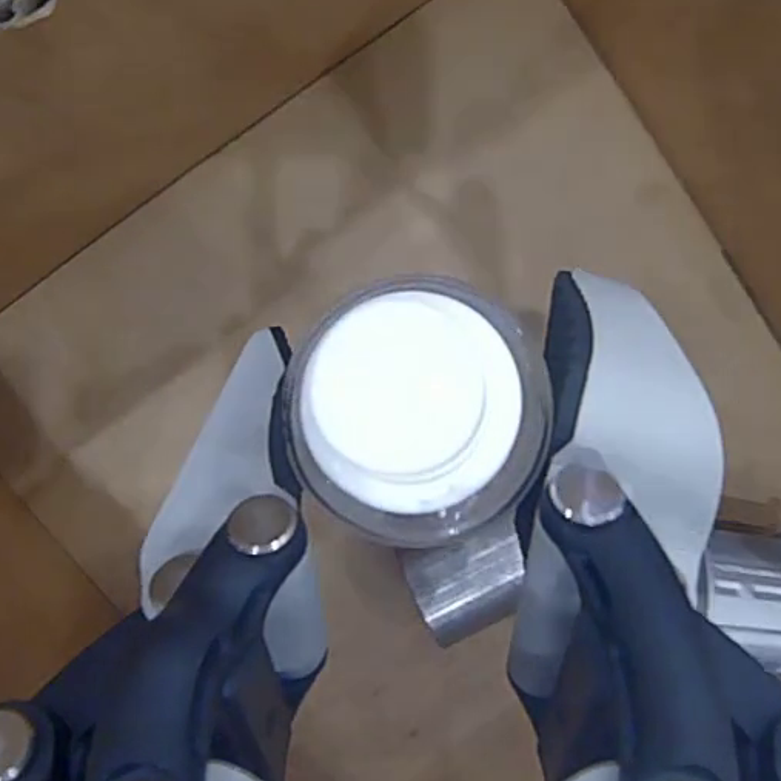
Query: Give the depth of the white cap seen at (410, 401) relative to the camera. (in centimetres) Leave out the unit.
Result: 10.0
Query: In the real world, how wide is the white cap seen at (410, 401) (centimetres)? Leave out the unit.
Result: 3.0
